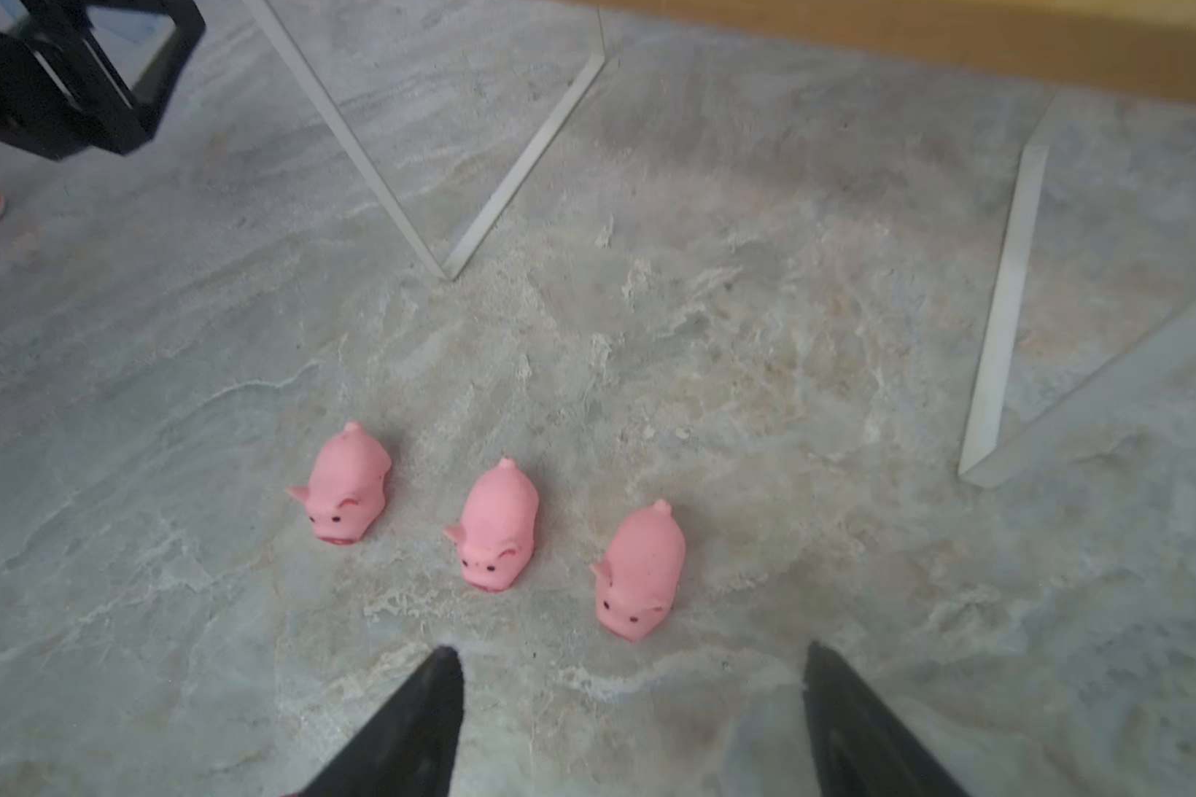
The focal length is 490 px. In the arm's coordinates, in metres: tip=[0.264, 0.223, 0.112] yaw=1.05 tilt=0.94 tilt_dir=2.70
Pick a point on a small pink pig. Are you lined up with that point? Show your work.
Small pink pig: pixel (342, 499)
Going straight down, the gripper lands at: (659, 665)
Gap right in the picture ≈ -0.130 m
Gap up in the picture ≈ 0.060 m
Picture right, in the arm's axes = (cos(yaw), sin(yaw)) = (cos(1.05), sin(1.05)) = (0.498, 0.867)
Picture up, in the arm's axes = (-sin(yaw), cos(yaw)) = (-0.867, 0.498)
Move = gap right × picture right + gap up × picture up = -0.130 × (0.498, 0.867) + 0.060 × (-0.867, 0.498) = (-0.117, -0.083) m
Target = tip + move = (0.264, 0.223) + (-0.117, -0.083) = (0.147, 0.140) m
Length of the move = √((-0.117)² + (-0.083)²) = 0.143 m
Lined up (within 0.02 m)? 0.143 ≥ 0.02, so no
